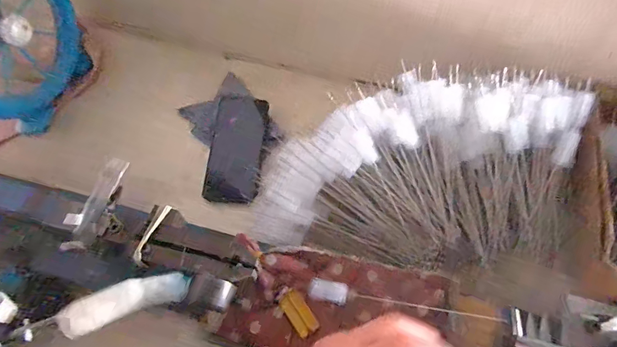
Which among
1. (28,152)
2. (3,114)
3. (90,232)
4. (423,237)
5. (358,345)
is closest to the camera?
(358,345)

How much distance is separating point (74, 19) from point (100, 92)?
0.410 feet

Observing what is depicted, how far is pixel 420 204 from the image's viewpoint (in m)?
0.471

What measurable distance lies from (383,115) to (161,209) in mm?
246

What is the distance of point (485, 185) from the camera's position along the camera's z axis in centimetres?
47.7

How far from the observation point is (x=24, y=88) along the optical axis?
58.4cm

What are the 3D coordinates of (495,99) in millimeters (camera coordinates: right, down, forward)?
(215, -85, 443)

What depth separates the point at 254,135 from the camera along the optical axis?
590 millimetres

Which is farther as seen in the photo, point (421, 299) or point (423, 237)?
point (423, 237)

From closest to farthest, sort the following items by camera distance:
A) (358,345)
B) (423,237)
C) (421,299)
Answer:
1. (358,345)
2. (421,299)
3. (423,237)

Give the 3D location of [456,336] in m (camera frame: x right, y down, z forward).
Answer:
(0.162, 0.177, 0.428)

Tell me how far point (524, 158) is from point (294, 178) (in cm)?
27.9

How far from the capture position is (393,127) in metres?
0.428

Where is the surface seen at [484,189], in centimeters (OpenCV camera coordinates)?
(21.7, 2.0, 47.8)

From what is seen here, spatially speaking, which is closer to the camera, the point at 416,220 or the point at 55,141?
the point at 416,220

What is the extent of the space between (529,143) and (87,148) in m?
0.722

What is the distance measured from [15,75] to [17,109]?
56 millimetres

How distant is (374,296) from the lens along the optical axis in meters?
0.429

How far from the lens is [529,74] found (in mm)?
489

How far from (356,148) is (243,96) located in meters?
0.236

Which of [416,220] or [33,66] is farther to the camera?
[33,66]

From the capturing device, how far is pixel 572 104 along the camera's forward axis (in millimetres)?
481

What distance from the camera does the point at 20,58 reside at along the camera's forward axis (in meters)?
0.555
